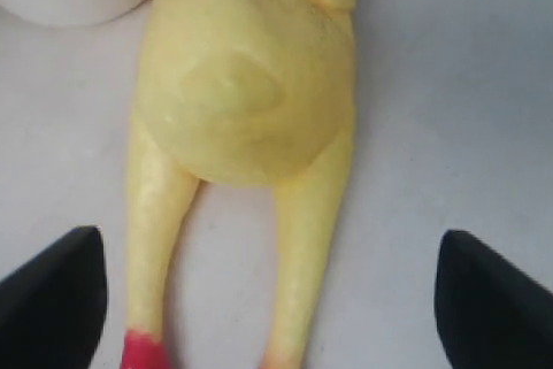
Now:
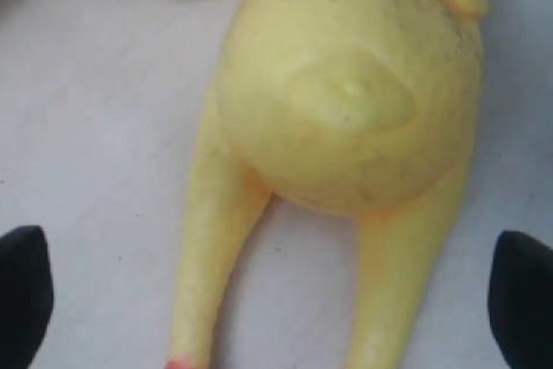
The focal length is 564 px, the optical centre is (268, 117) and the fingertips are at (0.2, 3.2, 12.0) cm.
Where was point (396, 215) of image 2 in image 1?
[297, 182]
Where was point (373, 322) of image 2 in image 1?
[290, 274]
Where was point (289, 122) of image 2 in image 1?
[187, 116]
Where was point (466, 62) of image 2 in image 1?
[329, 50]
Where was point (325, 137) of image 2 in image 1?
[217, 124]
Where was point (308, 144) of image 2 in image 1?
[206, 131]
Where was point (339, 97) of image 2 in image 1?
[220, 91]
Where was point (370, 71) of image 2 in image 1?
[242, 67]
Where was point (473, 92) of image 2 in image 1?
[341, 74]
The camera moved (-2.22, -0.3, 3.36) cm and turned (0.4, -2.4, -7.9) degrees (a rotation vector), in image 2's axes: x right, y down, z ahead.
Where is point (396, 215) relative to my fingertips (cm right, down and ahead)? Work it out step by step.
Match in image 1: (297, 182)
Lens distortion: small
With the camera's turn undone = (297, 182) rotated by (-0.4, 2.4, 7.9) degrees = (311, 191)
Parallax in x = 311 - 396 = -85 px
Pixels from centre = 311 - 268 = 43 px
Depth = (focal length * move right - pixels from centre * move ahead) / parallax = (564 * (-2.22) - 43 * 3.36) / (-85) = (-1252.08 - 144.48) / (-85) = -1396.56 / (-85) = 16.4 cm
Right of the camera = (x - centre x) * depth / focal length = (396 - 268) * 16.4 / 564 = 3.7 cm
Down from the camera = (y - centre y) * depth / focal length = (215 - 117) * 16.4 / 564 = 2.8 cm
Offset = (right, down, depth) - fingertips = (3.7, 2.8, 16.4) - (0.2, 3.2, 12.0) = (3.5, -0.4, 4.4) cm
If I closed now, would that point be between the fingertips? no
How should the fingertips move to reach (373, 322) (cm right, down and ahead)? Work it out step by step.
Match in image 1: (290, 274)
Lens distortion: small
With the camera's turn undone = (290, 274) rotated by (-0.4, 2.4, 7.9) degrees = (292, 282)
Parallax in x = 292 - 373 = -81 px
Pixels from centre = 292 - 268 = 24 px
Depth = (focal length * move right - pixels from centre * move ahead) / parallax = (564 * (-2.22) - 24 * 3.36) / (-81) = (-1252.08 - 80.64) / (-81) = -1332.72 / (-81) = 16.5 cm
Right of the camera = (x - centre x) * depth / focal length = (373 - 268) * 16.5 / 564 = 3.1 cm
Down from the camera = (y - centre y) * depth / focal length = (322 - 117) * 16.5 / 564 = 6.0 cm
Offset = (right, down, depth) - fingertips = (3.1, 6.0, 16.5) - (0.2, 3.2, 12.0) = (2.9, 2.8, 4.5) cm
If I closed now, would that point be between the fingertips? no
